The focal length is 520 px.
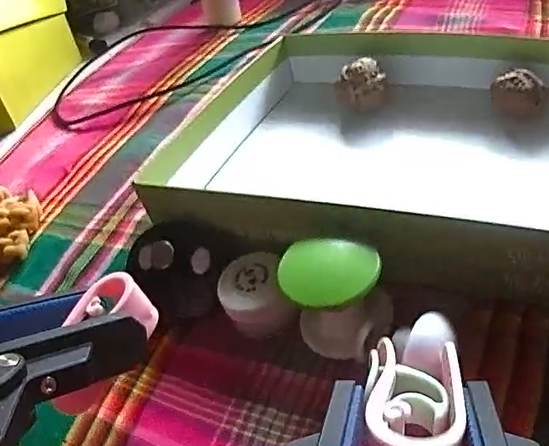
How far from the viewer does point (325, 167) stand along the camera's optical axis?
24.4 cm

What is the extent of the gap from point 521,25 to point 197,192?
0.27 m

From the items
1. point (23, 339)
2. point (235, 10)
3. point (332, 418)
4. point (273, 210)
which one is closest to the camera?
point (332, 418)

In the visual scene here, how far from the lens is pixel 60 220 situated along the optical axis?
289mm

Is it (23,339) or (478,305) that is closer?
(23,339)

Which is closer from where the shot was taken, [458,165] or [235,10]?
[458,165]

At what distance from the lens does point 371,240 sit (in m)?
0.17

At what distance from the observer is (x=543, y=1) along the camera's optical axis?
0.36 m

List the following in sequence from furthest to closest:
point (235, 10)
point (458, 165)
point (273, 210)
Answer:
point (235, 10) → point (458, 165) → point (273, 210)

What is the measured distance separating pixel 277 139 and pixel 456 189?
0.10m

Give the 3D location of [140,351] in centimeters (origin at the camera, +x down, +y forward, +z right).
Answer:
(3.8, 15.3, -4.3)

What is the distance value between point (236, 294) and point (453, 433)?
9.9cm

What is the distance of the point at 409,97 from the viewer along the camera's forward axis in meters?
0.27

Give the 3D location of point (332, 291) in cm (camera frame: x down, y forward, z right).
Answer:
(2.0, 15.0, 1.7)

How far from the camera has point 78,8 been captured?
1.981 feet

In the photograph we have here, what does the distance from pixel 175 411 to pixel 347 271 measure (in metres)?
0.08

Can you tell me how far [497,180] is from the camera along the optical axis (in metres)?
0.20

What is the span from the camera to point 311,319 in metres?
0.17

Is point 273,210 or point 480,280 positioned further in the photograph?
point 273,210

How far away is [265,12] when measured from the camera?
47.0 cm

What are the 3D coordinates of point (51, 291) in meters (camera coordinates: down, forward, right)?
(0.032, 0.243, -0.115)

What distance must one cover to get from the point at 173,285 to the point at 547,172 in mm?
164

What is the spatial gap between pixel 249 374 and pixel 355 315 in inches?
1.67
